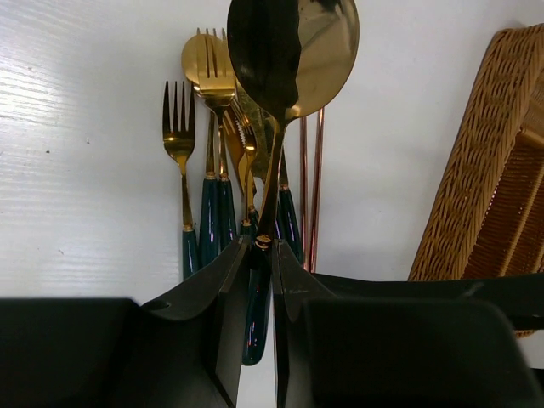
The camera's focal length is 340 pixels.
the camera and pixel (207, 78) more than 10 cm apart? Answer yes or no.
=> yes
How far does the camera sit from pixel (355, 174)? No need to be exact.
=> 34 cm, roughly.
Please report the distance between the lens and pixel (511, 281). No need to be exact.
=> It's roughly 15 cm from the lens.
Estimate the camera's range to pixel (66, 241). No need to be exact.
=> 23 cm from the camera.
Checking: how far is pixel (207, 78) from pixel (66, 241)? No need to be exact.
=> About 15 cm.
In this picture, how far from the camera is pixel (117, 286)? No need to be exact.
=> The camera is 25 cm from pixel (117, 286).
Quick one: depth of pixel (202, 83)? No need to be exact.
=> The camera is 23 cm from pixel (202, 83).
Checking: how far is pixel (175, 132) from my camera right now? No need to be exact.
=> Roughly 24 cm.
